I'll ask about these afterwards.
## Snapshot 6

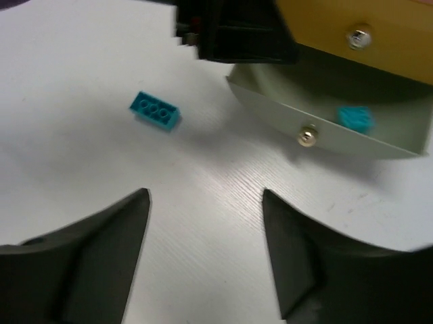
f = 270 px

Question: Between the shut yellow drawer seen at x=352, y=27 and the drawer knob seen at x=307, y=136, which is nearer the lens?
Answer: shut yellow drawer

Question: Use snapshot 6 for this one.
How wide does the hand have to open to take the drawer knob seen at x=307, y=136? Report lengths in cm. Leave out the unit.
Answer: 2.0

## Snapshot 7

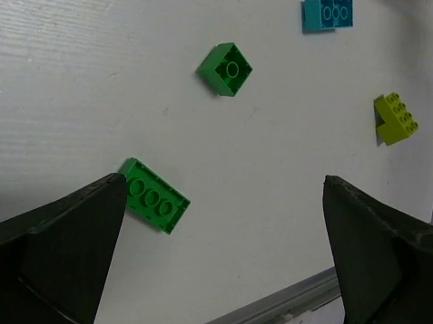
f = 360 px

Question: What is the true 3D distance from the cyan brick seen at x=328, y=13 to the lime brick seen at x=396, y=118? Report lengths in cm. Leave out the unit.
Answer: 19.6

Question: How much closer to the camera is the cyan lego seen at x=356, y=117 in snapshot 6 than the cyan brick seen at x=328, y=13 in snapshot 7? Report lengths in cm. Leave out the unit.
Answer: 7.1

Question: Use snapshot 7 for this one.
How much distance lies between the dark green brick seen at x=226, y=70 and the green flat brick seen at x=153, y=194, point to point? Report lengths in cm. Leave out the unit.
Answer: 11.5

